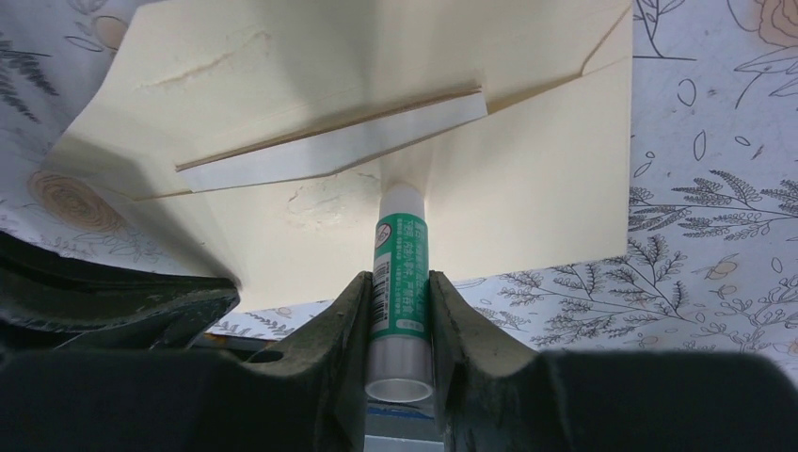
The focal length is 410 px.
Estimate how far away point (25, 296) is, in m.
0.123
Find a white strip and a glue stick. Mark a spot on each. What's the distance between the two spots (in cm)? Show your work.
White strip: pixel (309, 157), depth ≈ 16.1 cm
Glue stick: pixel (400, 352), depth ≈ 11.2 cm
Difference in the image plane ≈ 7.2 cm
Depth difference = 16.1 - 11.2 = 4.9 cm
Total distance = sqrt(difference in the image plane^2 + depth difference^2) = sqrt(7.2^2 + 4.9^2) = 8.7 cm
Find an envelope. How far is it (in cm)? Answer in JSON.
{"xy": [239, 72], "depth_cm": 13.8}
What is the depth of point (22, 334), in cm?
12.5
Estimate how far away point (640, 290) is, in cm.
20.8
